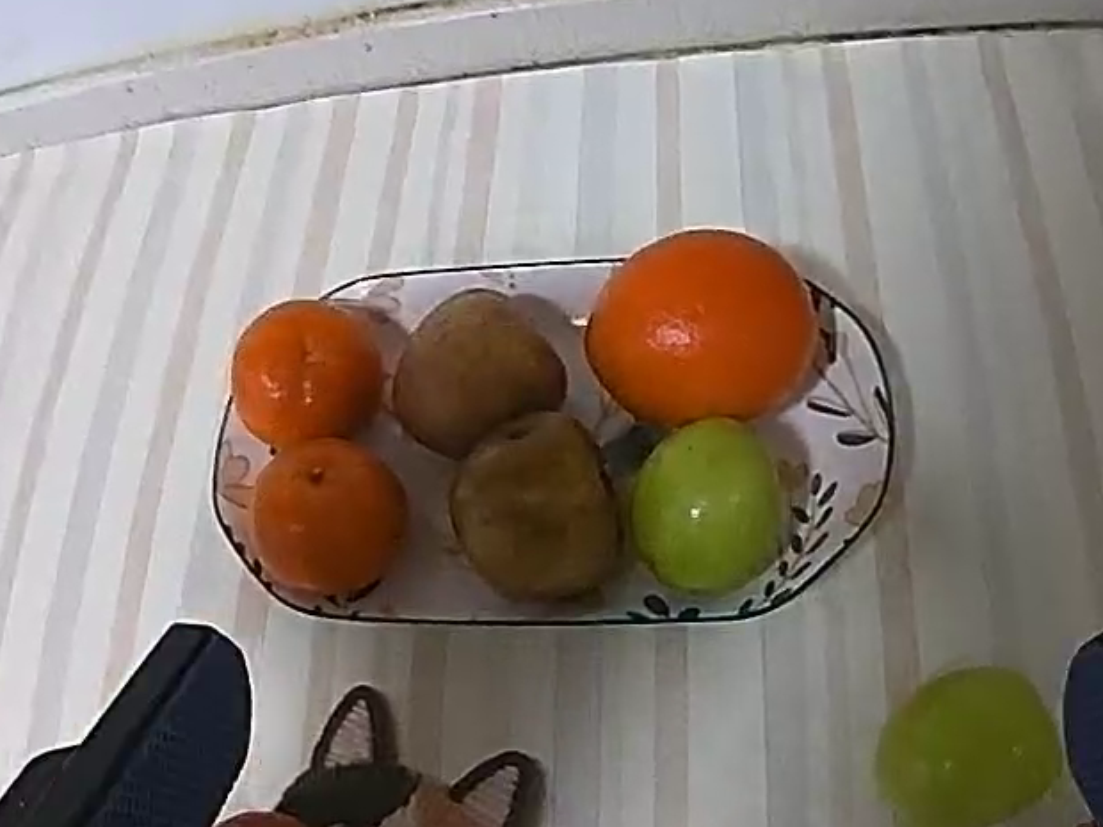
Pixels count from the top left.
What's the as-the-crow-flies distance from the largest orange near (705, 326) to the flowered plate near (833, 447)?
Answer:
~7.7 cm
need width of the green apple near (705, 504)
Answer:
~5.2 cm
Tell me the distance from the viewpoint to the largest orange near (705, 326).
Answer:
~38.3 cm
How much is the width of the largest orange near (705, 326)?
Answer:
~8.2 cm
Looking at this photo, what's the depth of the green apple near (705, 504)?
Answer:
~36.6 cm
